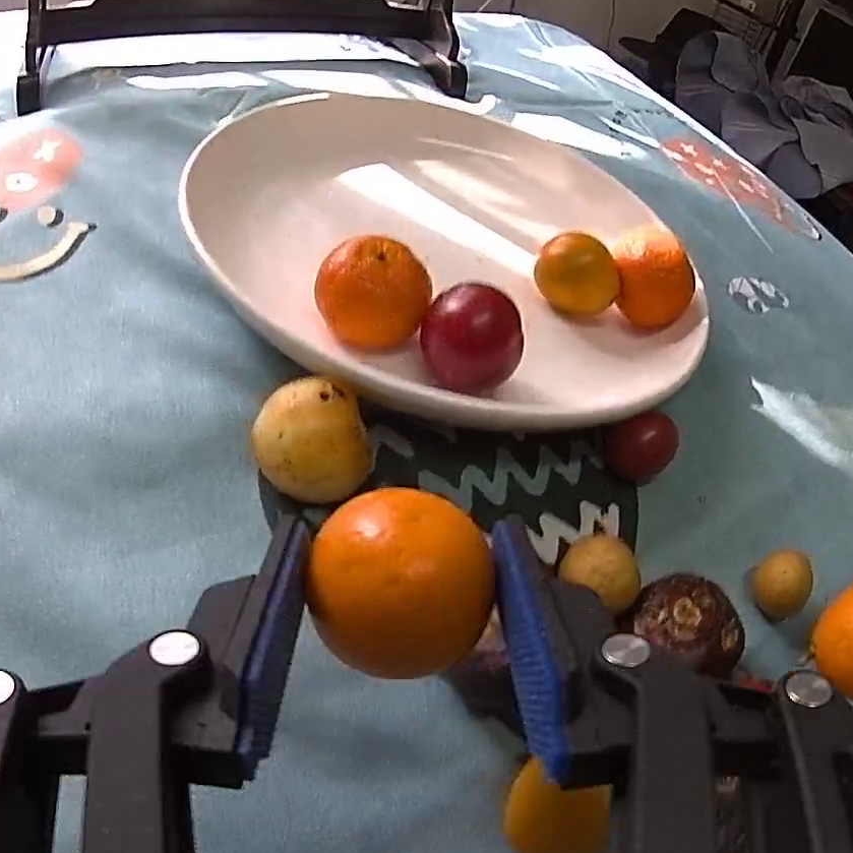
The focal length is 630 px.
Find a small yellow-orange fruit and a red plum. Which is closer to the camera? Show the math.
Small yellow-orange fruit: at (576, 272), depth ≈ 26.9 cm
Red plum: at (472, 336), depth ≈ 21.6 cm
Comparison: 21.6 < 26.9
Answer: red plum
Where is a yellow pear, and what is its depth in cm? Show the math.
Position in the image: (312, 437)
Edge pixels: (256, 461), (365, 424)
Apparent size = √((365 - 256)² + (461 - 424)²) = 115 px
Real size ≈ 3.5 cm
Distance from the camera = focal length · real size / apparent size = 630 · 3.5 / 115 = 19.2 cm
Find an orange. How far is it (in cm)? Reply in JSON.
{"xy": [556, 816], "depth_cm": 11.7}
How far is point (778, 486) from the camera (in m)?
0.244
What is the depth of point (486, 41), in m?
0.620
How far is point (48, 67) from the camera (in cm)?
39.3
